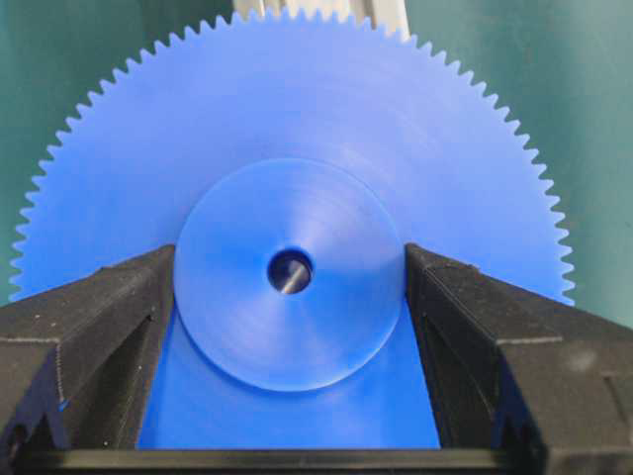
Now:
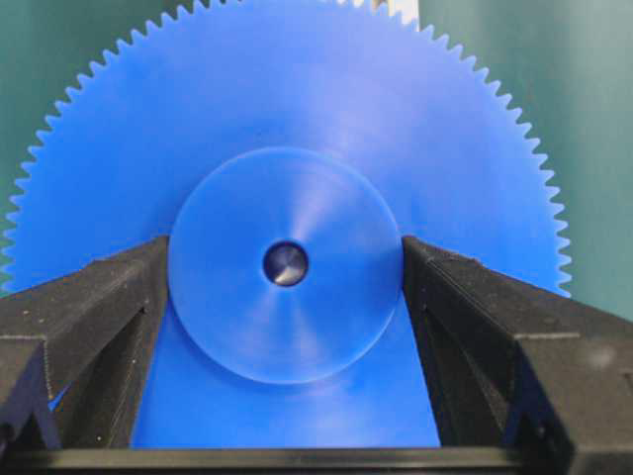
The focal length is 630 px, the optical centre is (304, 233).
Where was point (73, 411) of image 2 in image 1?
on the gripper
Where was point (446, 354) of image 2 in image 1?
on the gripper
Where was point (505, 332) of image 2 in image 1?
on the gripper
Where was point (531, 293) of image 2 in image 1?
on the gripper
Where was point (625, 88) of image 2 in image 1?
out of view
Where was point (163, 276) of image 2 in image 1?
moved
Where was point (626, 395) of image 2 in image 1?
on the gripper
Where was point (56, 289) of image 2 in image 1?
on the gripper
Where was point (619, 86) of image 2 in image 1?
out of view
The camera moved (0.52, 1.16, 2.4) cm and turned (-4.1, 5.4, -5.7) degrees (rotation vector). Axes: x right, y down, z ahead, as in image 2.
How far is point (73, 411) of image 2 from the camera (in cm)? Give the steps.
Match in image 1: it moves with the camera, so can't triangulate
Depth by eye ≈ 12.8 cm
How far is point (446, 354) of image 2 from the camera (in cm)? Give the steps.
Match in image 1: it moves with the camera, so can't triangulate
Depth by eye ≈ 14.1 cm
